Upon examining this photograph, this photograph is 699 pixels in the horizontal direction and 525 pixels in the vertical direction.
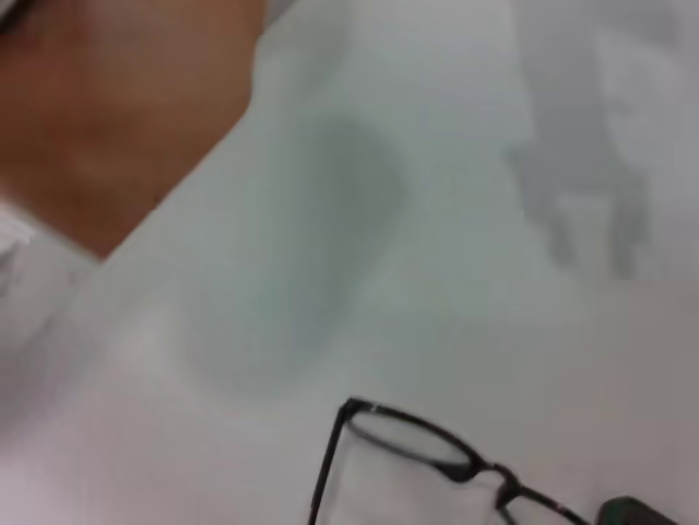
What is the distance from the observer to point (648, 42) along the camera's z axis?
15.77 inches

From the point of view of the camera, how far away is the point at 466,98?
14.01 inches

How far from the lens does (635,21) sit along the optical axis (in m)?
0.40

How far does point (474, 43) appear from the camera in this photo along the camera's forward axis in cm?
36.8

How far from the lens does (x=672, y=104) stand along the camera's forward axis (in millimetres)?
389

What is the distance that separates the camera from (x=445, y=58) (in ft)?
1.18

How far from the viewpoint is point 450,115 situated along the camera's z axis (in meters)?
0.35

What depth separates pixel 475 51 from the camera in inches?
14.42
